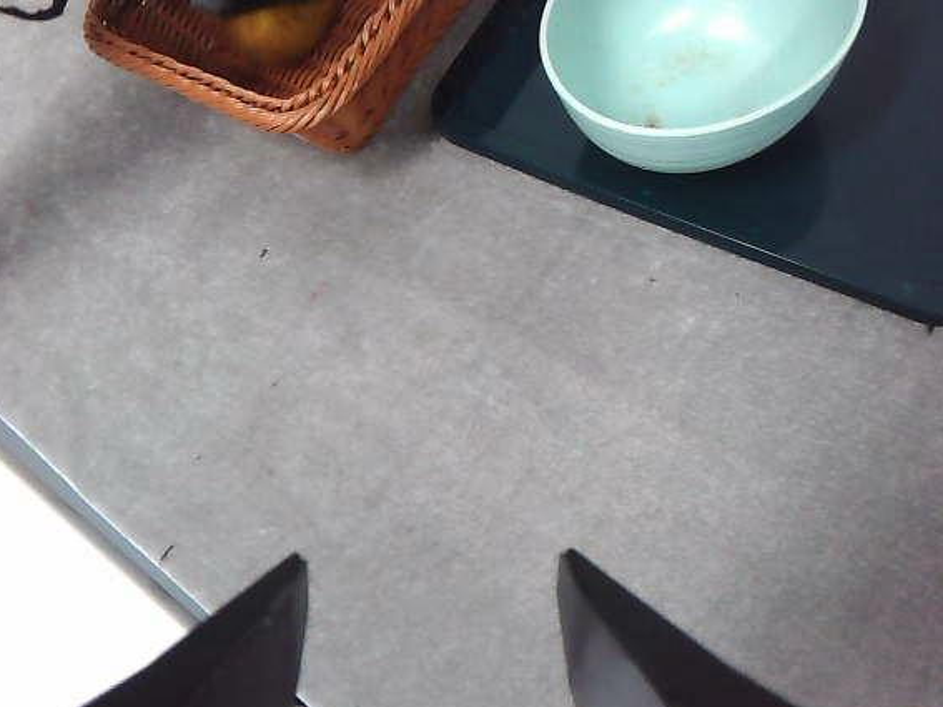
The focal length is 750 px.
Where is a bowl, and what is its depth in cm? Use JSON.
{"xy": [697, 74], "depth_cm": 34.5}
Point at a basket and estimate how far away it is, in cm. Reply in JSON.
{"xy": [333, 90], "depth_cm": 33.4}
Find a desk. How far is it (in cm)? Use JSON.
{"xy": [433, 366], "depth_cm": 33.9}
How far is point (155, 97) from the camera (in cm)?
46.2
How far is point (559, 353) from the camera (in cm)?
32.3
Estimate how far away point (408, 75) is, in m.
0.394
